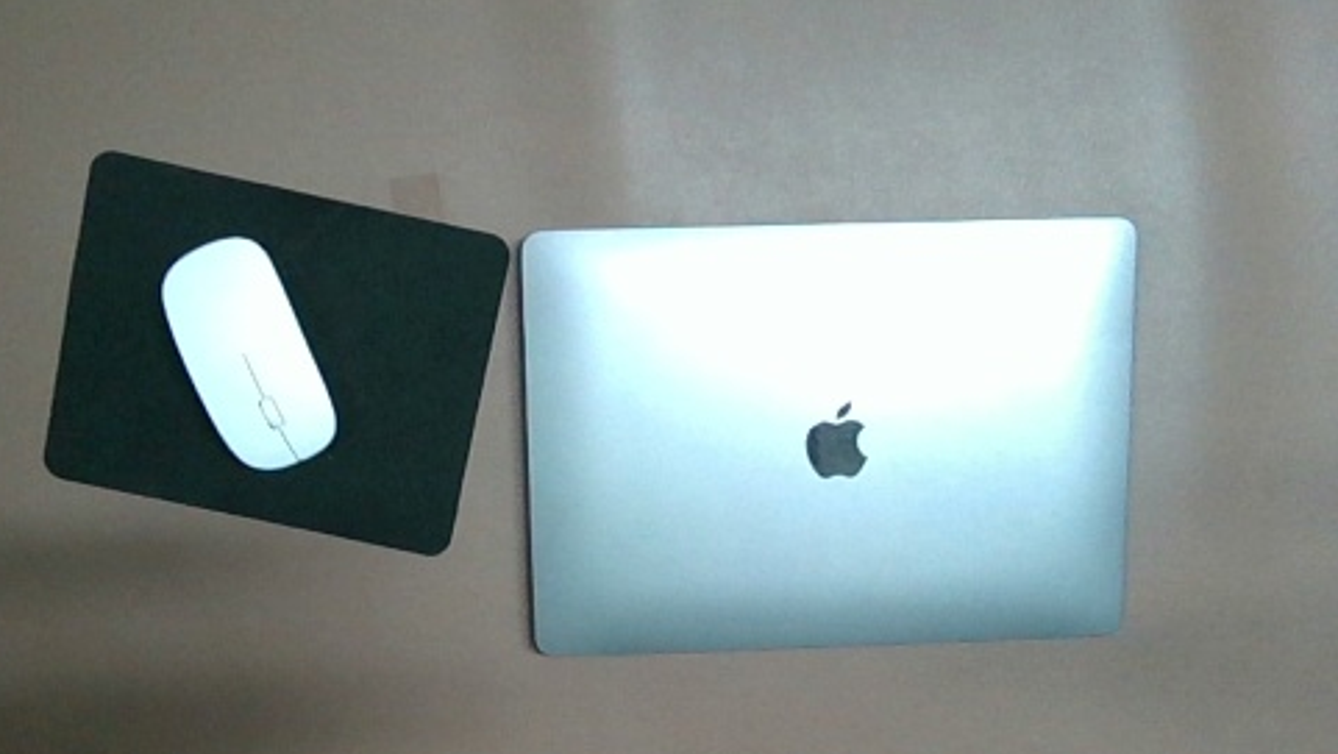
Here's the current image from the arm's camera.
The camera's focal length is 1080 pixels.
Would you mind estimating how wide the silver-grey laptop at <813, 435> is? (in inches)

8.2 in.

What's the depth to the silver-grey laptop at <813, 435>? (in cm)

53.7 cm.

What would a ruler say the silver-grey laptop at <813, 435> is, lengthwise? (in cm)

30.4 cm.

